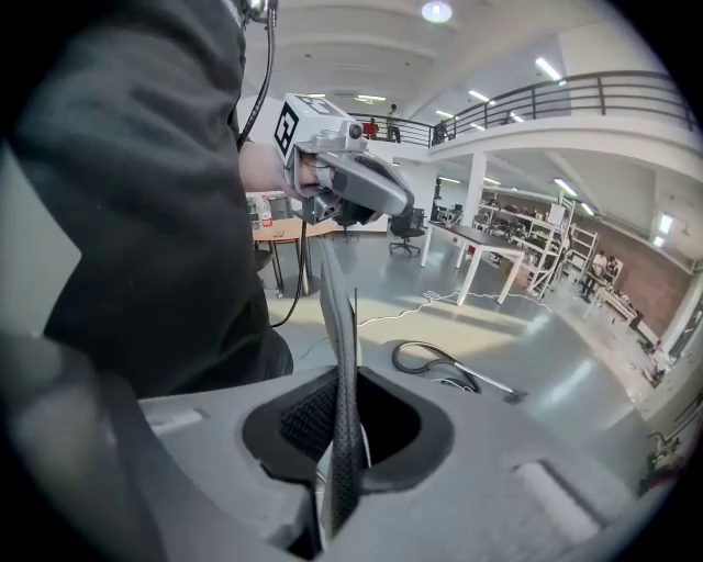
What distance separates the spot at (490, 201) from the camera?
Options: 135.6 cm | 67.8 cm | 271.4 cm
271.4 cm
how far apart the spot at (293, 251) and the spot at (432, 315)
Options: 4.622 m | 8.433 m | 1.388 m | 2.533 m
2.533 m
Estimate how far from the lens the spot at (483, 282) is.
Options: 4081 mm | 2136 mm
2136 mm
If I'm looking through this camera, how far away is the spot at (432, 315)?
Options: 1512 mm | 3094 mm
1512 mm
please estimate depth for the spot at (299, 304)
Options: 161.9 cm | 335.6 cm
161.9 cm
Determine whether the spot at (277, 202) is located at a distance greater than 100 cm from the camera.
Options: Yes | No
Yes
